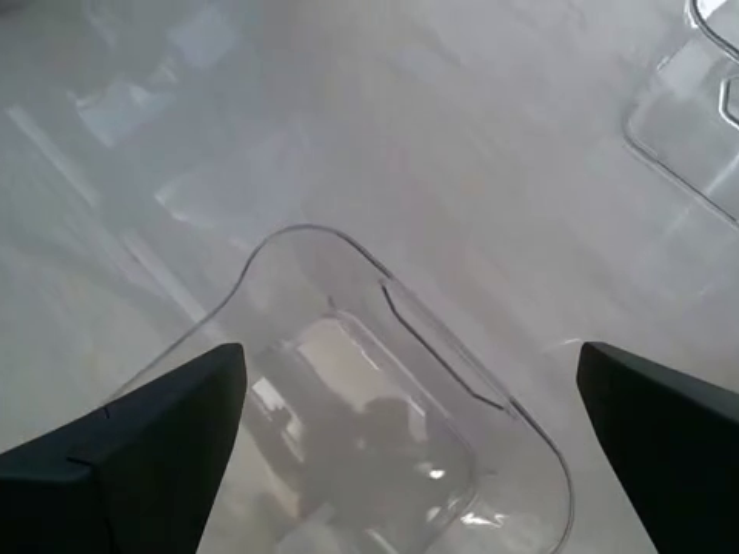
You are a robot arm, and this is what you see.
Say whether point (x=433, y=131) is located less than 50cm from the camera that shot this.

yep

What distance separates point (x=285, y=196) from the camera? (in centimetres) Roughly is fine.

about 34cm

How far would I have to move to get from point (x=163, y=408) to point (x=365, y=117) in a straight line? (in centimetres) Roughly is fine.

about 32cm

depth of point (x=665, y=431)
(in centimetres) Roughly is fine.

about 8cm

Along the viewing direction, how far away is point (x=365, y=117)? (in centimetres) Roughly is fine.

about 36cm

